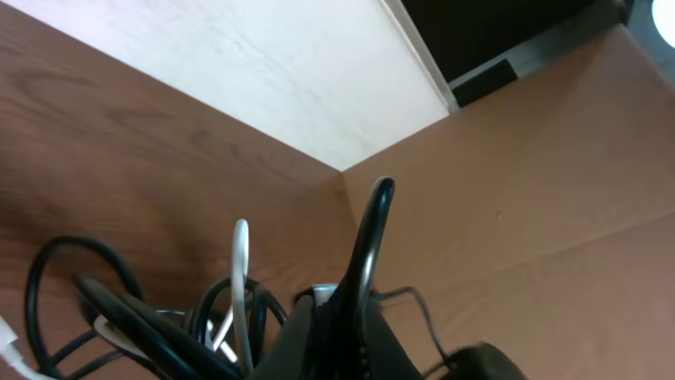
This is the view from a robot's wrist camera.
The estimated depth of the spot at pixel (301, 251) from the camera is 0.748 meters.
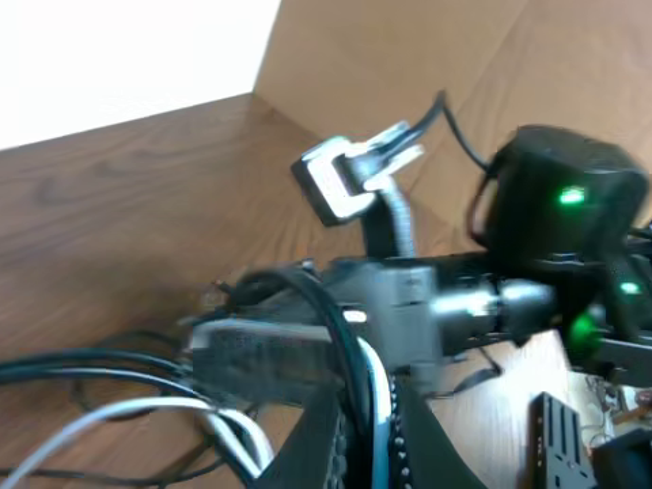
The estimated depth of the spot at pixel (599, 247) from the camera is 0.204 meters.
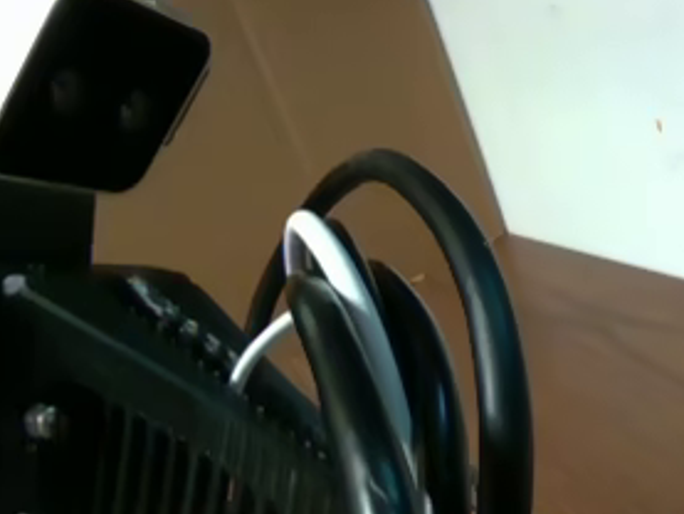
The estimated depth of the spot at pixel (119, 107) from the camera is 0.173 meters.
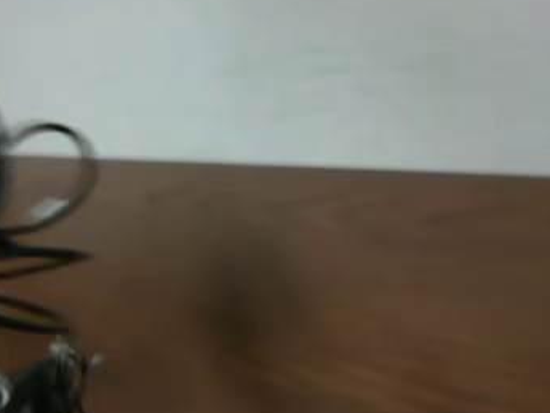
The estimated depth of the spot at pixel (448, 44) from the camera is 0.564 meters.
